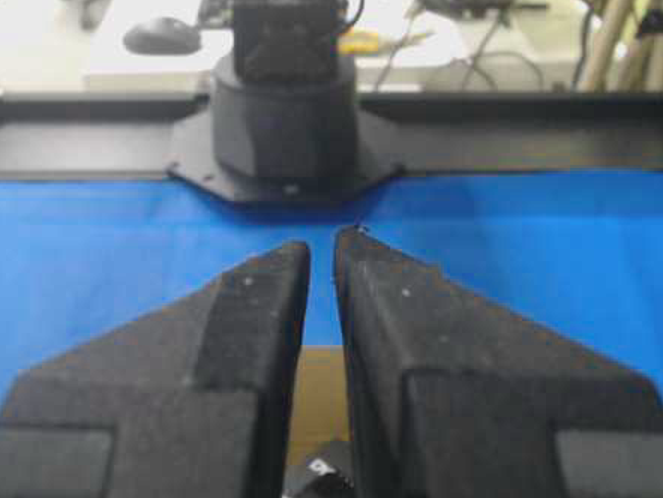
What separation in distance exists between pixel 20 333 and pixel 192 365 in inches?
22.08

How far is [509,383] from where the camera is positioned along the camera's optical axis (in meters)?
0.094

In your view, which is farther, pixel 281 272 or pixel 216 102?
pixel 216 102

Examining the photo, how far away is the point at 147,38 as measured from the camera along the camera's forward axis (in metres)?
1.154

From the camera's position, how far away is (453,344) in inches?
4.11

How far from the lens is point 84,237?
0.724 m

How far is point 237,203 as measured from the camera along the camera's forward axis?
2.450 feet

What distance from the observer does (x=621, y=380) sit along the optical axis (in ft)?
0.310

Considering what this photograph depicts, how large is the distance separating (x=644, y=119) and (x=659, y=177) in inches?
4.83

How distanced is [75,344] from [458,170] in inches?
14.10

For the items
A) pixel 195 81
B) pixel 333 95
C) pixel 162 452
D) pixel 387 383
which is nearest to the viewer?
pixel 162 452

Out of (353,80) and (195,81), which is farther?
(195,81)

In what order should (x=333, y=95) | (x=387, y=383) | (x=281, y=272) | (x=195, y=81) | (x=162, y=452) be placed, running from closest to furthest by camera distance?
1. (x=162, y=452)
2. (x=387, y=383)
3. (x=281, y=272)
4. (x=333, y=95)
5. (x=195, y=81)

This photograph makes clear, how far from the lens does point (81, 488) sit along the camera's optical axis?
3.06 inches

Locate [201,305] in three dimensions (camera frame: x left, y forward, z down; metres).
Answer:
(0.015, 0.115, 0.007)

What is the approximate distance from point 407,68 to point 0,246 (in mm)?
577

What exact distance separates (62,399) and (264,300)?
3.7 cm

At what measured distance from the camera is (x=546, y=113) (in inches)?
35.90

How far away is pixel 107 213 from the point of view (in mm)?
754

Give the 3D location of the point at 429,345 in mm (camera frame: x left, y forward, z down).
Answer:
(-10, 104, 10)

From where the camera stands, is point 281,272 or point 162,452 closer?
point 162,452

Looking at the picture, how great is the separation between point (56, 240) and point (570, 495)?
0.678m

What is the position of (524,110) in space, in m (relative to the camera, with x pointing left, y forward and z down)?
(-0.177, 0.910, -0.128)
